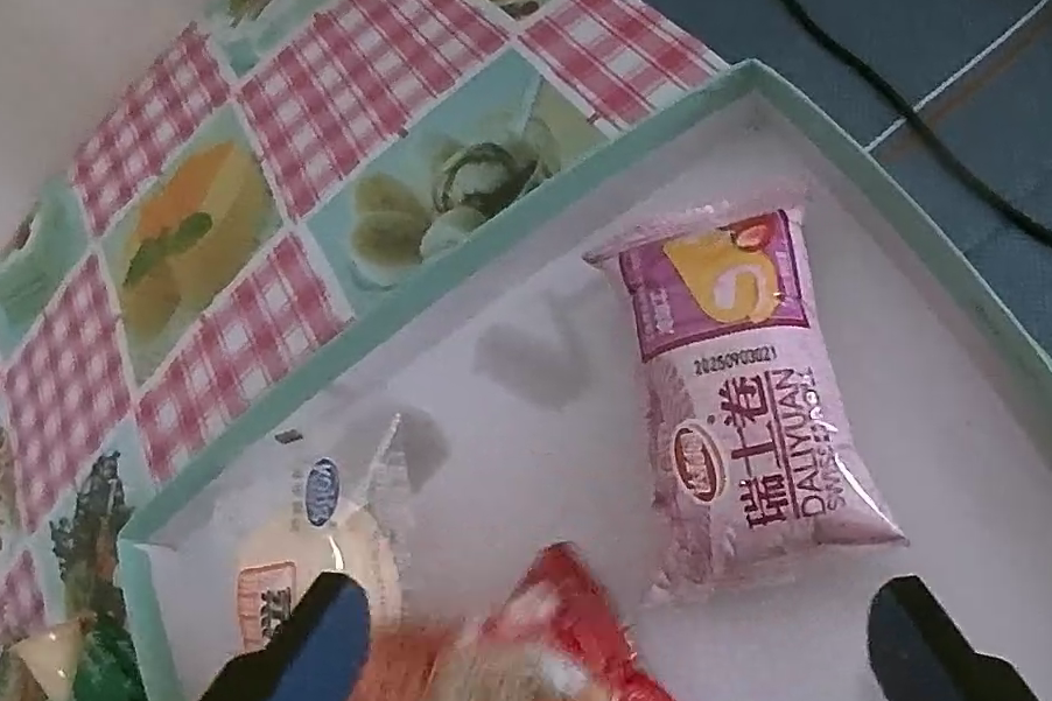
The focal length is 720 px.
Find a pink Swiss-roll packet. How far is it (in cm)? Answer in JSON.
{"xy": [747, 401], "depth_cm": 16.3}
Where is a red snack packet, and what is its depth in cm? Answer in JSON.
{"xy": [566, 681], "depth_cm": 15.1}
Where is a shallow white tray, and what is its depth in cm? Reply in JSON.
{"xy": [939, 250], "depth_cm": 17.3}
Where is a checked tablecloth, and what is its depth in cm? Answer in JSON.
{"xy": [321, 63], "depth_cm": 31.5}
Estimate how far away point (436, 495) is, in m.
0.222
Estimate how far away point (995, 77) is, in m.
0.208
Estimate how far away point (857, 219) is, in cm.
19.7
